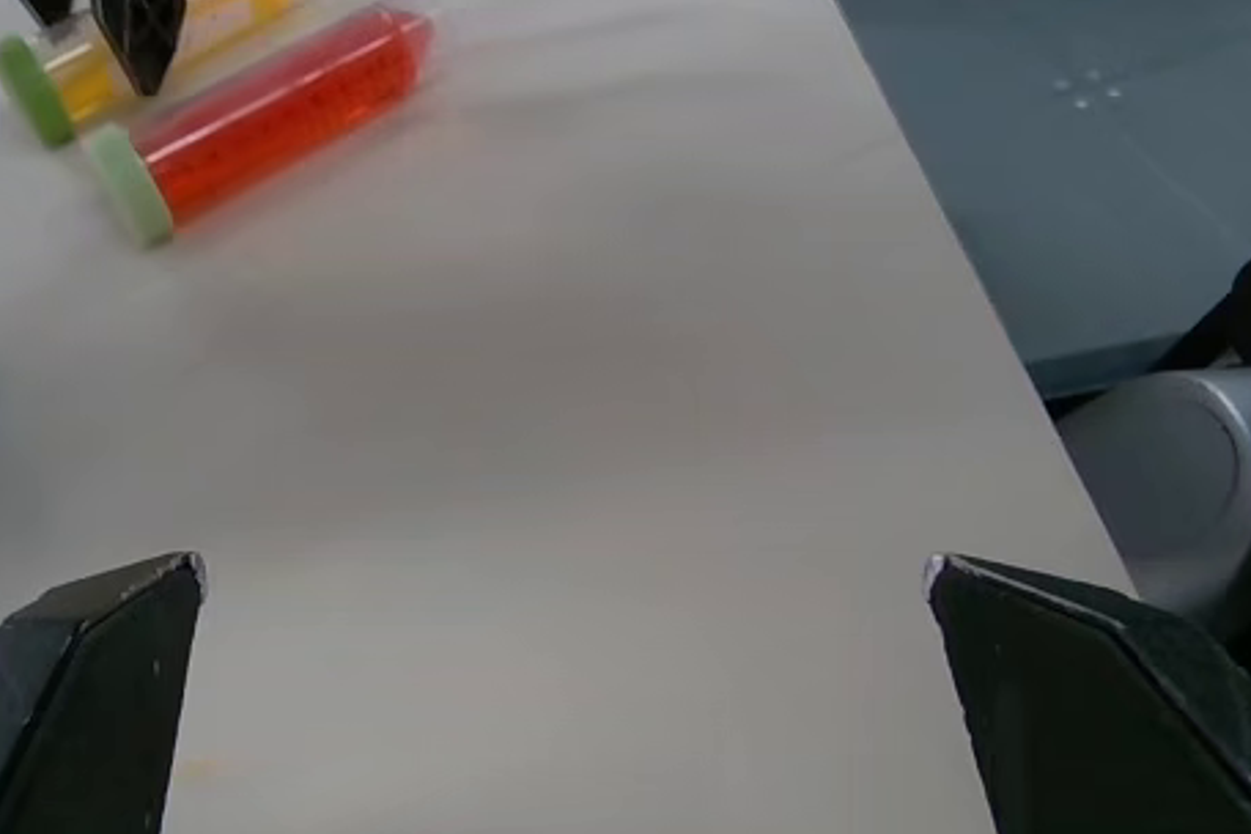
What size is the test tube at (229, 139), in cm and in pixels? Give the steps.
Actual span ≈ 10.8 cm
Edge pixels: (107, 196), (428, 47)
Span in the image = √((428 − 107)² + (196 − 47)²) = 354 px
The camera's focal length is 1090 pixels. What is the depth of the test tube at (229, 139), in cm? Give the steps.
Distance from the camera = focal length × actual span ÷ span in the image = 1090 × 10.8 ÷ 354 = 33.3 cm
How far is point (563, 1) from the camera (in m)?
0.350
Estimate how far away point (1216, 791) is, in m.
0.066
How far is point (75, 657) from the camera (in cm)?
7.4
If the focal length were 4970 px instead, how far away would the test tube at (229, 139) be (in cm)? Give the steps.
Distance from the camera = focal length × actual span ÷ span in the image = 4970 × 10.8 ÷ 354 = 151.6 cm
